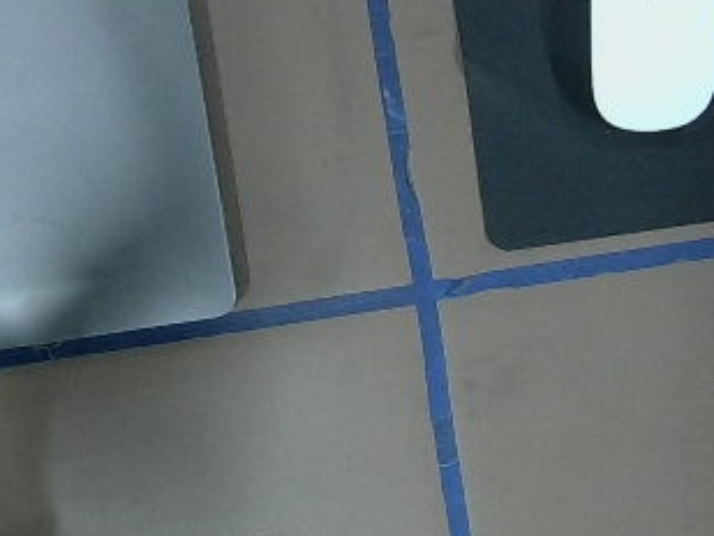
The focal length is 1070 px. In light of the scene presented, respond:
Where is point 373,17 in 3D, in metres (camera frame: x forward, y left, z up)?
(0.498, -0.008, 0.115)

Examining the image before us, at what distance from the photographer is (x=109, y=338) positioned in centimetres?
51.3

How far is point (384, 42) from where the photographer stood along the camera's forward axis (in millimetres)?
499

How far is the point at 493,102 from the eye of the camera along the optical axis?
498 millimetres

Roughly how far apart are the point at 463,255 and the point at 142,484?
18.9 centimetres

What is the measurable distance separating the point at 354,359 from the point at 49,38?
203 mm

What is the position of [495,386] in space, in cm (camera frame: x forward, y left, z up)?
(50.8, -6.6, -5.7)

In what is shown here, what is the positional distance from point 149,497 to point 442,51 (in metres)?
0.253

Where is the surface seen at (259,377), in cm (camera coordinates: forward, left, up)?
(51.1, 4.6, -5.2)

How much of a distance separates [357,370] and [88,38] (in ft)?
0.645

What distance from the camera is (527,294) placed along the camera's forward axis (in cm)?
50.4

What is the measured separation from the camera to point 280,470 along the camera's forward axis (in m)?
0.514

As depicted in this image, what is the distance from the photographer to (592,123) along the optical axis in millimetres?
497

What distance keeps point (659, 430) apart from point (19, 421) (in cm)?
30.6

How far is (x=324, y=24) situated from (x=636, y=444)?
24.7 cm

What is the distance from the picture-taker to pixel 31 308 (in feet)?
1.670

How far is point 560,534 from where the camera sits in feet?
1.678

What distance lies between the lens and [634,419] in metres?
0.506
